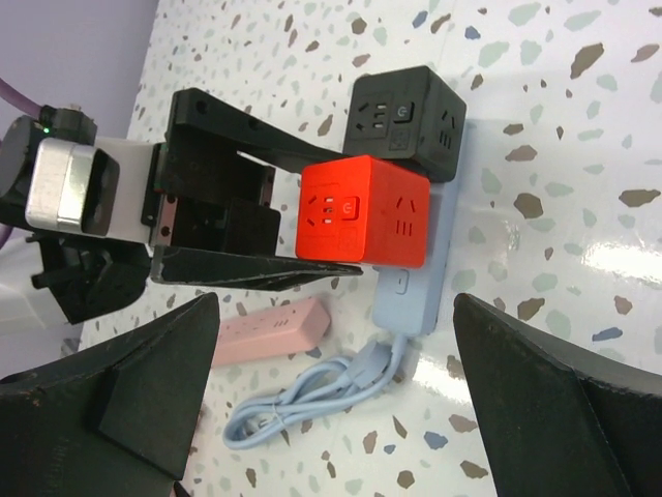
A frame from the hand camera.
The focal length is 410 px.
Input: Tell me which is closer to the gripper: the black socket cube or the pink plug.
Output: the black socket cube
